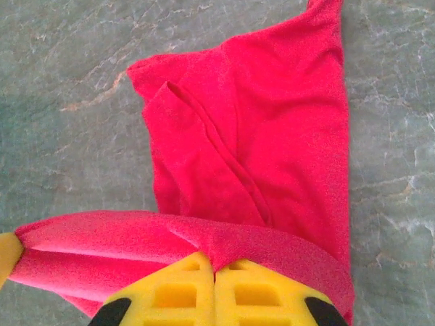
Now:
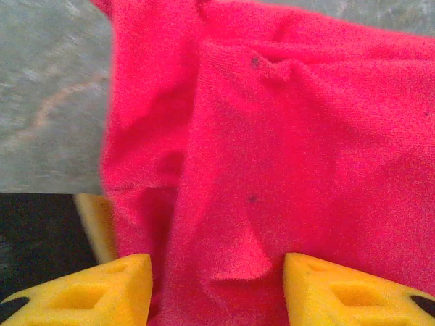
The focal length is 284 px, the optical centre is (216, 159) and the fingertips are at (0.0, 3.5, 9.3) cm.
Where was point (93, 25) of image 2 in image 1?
[145, 32]
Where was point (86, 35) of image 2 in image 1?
[142, 38]
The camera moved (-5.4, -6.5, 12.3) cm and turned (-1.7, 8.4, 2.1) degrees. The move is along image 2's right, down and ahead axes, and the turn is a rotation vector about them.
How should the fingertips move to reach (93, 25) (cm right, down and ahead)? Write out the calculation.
In image 1: (145, 32)
Lens distortion: small
Without the rotation = (145, 32) rotated by (1.7, -8.4, -2.1) degrees = (92, 19)
Shift in y = 19 - 25 = -6 px, too small to triangulate
Estimated depth ≈ 16.3 cm
Right of the camera = (x - centre x) × depth / focal length = (93 - 216) × 16.3 / 284 = -7.1 cm
Down from the camera = (y - centre y) × depth / focal length = (25 - 159) × 16.3 / 284 = -7.7 cm
From the fingertips = (right, down, depth) - fingertips = (-7.1, -7.7, 16.3) - (0.0, 3.5, 9.3) = (-7.1, -11.2, 7.0) cm
Would the fingertips close on that exact spot? no
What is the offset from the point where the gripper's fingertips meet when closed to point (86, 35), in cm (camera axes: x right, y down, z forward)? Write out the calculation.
In image 1: (142, 38)
Lens distortion: small, but there's too little parallax to triangulate reliably
Estimated depth ≈ 16.4 cm
Right of the camera = (x - centre x) × depth / focal length = (86 - 216) × 16.4 / 284 = -7.5 cm
Down from the camera = (y - centre y) × depth / focal length = (35 - 159) × 16.4 / 284 = -7.2 cm
From the fingertips = (right, down, depth) - fingertips = (-7.5, -7.2, 16.4) - (0.0, 3.5, 9.3) = (-7.5, -10.7, 7.1) cm
Would the fingertips close on that exact spot? no
